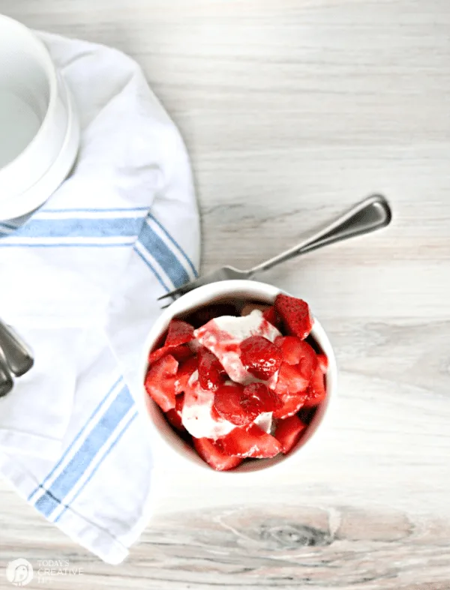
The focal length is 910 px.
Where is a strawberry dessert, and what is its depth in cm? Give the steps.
Pixel: (239, 379)
Endpoints: (161, 409), (317, 348)
Span in pixels = √((317 - 161)² + (409 - 348)²) = 168 px
Real span ≈ 9.9 cm
Distance from the camera = focal length · real span / span in pixels = 910 · 9.9 / 168 = 53.6 cm
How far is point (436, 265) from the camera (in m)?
0.640
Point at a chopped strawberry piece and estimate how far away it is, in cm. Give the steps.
Pixel: (250, 443)
Endpoints: (220, 440), (280, 446)
Span in pixels = √((280 - 220)² + (446 - 440)²) = 60 px
Real span ≈ 3.6 cm
Distance from the camera = focal length · real span / span in pixels = 910 · 3.6 / 60 = 54.6 cm
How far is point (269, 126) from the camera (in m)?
0.654
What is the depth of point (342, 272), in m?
0.639
